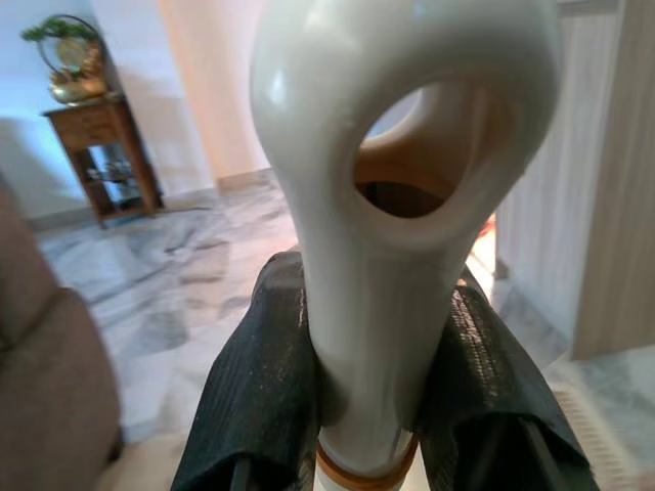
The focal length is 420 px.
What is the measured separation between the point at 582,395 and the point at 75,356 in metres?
1.09

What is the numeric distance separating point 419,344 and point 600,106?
2.891 ft

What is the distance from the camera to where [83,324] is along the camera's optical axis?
87.5cm

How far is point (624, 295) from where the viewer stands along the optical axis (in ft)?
3.06

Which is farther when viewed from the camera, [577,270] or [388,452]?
[577,270]

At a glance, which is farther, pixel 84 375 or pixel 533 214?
pixel 533 214

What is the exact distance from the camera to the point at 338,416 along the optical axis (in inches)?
2.76

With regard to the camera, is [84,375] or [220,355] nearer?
[220,355]

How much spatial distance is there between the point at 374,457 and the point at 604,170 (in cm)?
89.2

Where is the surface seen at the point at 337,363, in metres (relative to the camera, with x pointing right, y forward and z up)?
(0.001, 0.062, -0.018)

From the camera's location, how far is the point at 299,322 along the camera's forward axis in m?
0.07

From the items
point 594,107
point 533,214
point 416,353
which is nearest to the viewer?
point 416,353

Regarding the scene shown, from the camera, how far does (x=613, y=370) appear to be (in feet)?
3.18

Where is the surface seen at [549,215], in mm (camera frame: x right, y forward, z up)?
(507, 976, 69)

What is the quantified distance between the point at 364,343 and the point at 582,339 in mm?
1117

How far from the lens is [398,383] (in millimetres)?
63

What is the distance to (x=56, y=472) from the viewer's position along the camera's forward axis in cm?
77.3

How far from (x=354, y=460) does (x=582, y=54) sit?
92.1cm

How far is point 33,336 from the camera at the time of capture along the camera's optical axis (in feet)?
2.56

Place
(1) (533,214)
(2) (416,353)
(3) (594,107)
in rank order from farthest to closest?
(1) (533,214) > (3) (594,107) > (2) (416,353)

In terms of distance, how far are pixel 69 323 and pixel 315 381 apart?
0.95 meters

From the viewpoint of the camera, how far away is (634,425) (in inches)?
33.25

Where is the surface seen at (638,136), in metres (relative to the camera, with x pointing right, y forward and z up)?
(0.562, 0.767, 0.199)
